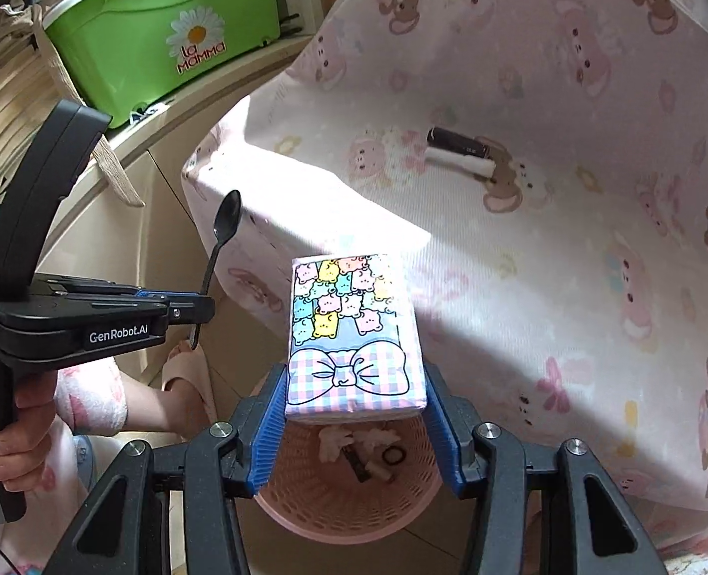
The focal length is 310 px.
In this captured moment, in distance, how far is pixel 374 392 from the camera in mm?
98

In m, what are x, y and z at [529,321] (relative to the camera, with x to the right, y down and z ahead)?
(0.090, 0.017, 0.139)

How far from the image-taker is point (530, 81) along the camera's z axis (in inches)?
7.46

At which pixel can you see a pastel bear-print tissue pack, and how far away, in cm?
(352, 335), 11.2 cm

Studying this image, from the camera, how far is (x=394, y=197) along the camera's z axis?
0.197 meters

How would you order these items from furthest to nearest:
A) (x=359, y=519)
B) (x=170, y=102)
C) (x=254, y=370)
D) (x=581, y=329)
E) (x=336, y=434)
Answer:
(x=254, y=370), (x=336, y=434), (x=170, y=102), (x=359, y=519), (x=581, y=329)

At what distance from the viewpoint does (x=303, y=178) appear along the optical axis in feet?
0.716

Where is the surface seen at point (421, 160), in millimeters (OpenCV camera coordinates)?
(52, -97, 217)

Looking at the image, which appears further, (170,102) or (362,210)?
(170,102)

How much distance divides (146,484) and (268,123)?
0.306 meters

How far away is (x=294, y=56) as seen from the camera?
1.555 ft

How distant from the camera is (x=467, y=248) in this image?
16.8 centimetres

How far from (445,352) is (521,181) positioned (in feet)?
0.475

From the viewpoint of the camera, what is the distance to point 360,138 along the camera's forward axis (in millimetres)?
242

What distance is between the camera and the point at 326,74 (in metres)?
0.267

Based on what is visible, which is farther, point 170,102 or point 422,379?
point 170,102

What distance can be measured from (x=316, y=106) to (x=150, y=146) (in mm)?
297

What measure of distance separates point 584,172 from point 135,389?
628 mm

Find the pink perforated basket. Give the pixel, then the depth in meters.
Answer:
(305, 509), 0.310 meters
